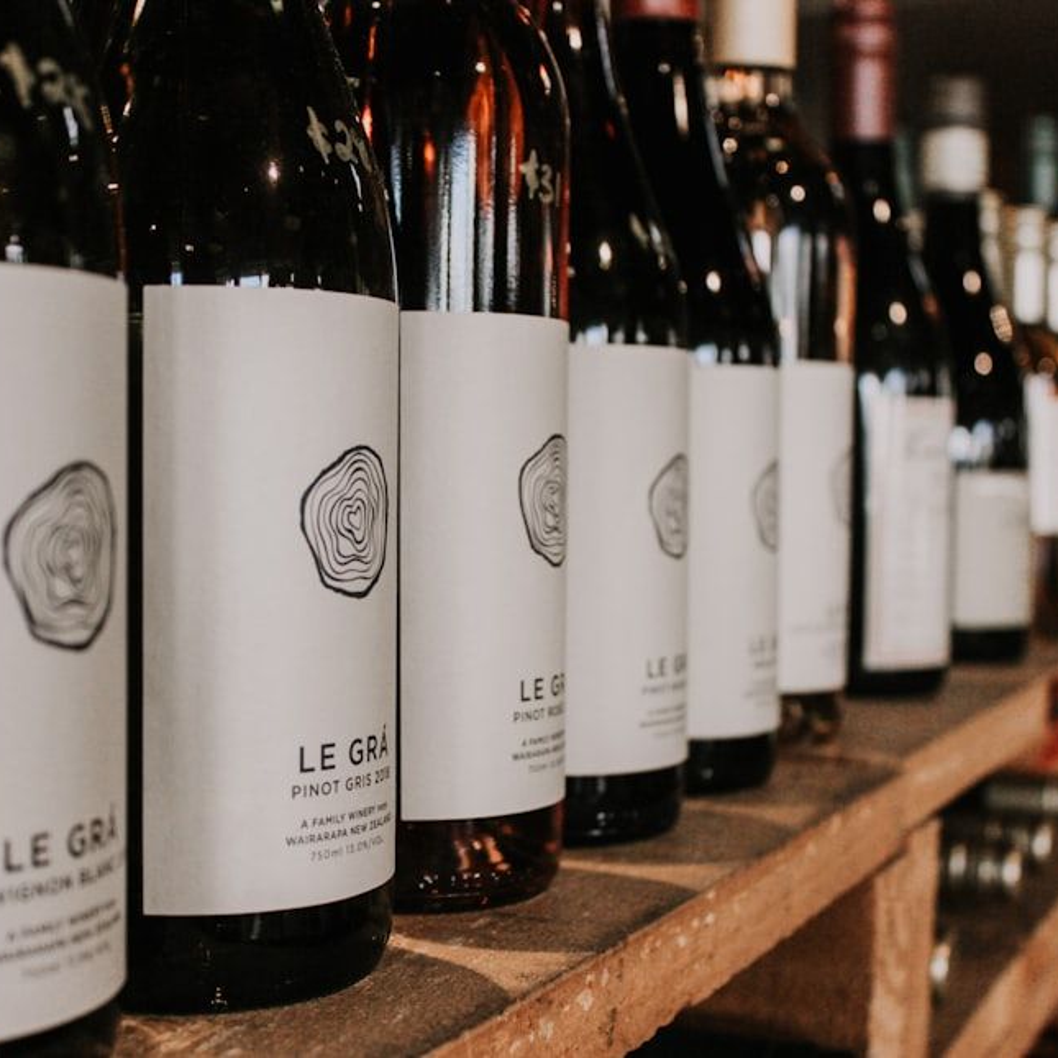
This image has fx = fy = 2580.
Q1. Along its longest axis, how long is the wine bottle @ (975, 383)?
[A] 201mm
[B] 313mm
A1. B

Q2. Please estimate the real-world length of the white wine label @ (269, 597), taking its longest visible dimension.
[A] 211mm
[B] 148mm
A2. B

